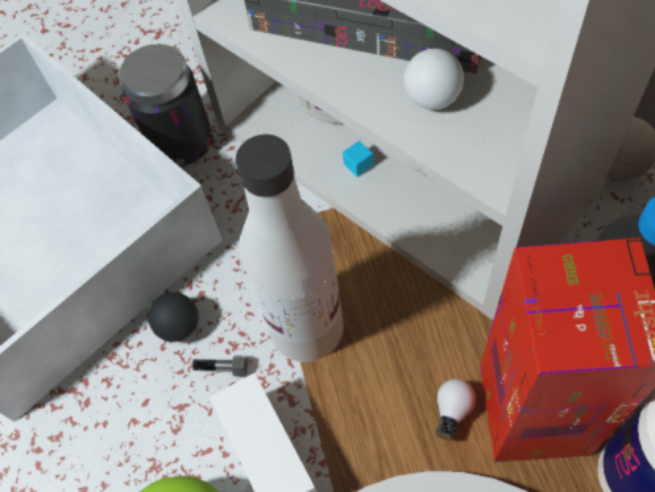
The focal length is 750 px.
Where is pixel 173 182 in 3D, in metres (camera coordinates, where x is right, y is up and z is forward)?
(-0.127, 0.052, 0.622)

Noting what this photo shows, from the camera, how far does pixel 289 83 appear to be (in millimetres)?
551

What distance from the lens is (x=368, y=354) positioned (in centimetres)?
59.1

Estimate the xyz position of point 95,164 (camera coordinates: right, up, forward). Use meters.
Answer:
(-0.215, 0.076, 0.701)

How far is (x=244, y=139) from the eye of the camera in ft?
2.265

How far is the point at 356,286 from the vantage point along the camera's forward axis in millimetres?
621

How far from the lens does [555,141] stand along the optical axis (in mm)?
410

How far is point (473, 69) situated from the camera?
1.739 ft

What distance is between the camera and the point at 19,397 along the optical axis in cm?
57.1

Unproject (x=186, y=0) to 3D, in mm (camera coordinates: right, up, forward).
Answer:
(-106, 183, 570)

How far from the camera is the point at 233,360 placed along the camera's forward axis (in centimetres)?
58.0

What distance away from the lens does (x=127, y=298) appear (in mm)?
599
